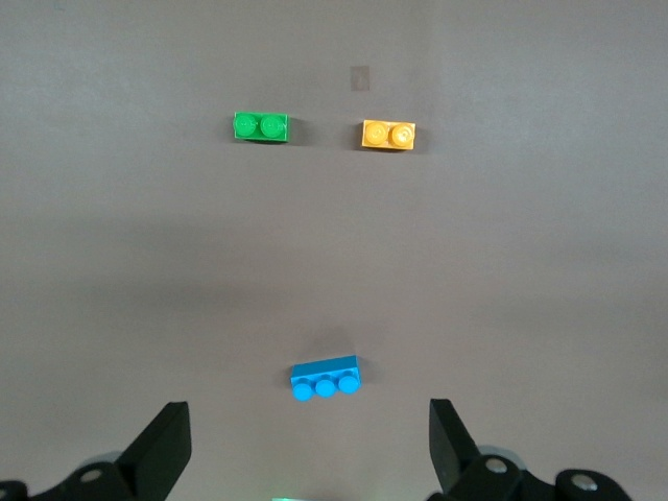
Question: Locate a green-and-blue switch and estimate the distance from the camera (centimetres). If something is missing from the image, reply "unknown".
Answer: unknown

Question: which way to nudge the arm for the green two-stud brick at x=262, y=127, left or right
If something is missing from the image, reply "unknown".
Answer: Left

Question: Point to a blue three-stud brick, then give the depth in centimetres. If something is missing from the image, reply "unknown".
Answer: x=325, y=377, 56 centimetres

